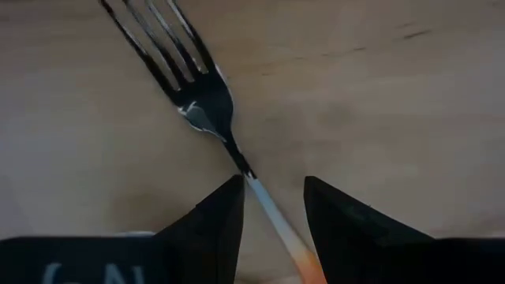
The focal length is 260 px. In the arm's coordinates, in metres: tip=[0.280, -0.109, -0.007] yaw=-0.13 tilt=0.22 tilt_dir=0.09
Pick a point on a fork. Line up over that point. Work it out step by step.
Fork: pixel (202, 99)
Going straight down, the gripper lands at: (273, 182)
Offset right in the picture ≈ -0.029 m
Offset up in the picture ≈ 0.039 m
Picture right, in the arm's axes = (cos(yaw), sin(yaw)) = (cos(-0.13), sin(-0.13)) = (0.992, -0.130)
Picture up, in the arm's axes = (-sin(yaw), cos(yaw)) = (0.130, 0.992)
Move = offset right · picture right + offset up · picture up = -0.029 · (0.992, -0.130) + 0.039 · (0.130, 0.992) = (-0.024, 0.042) m
Target = tip + move = (0.280, -0.109) + (-0.024, 0.042) = (0.256, -0.067) m
Distance to move = √((-0.024)² + 0.042²) = 0.048 m
Lined up already (within 0.02 m)? 0.048 ≥ 0.02, so no
